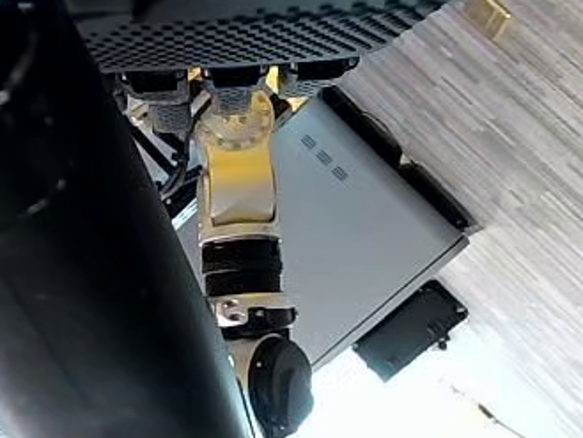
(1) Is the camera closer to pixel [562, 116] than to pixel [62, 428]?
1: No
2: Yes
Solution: 1
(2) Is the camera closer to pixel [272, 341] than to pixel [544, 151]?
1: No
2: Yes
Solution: 2
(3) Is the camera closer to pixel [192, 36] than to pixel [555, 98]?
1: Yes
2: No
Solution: 1
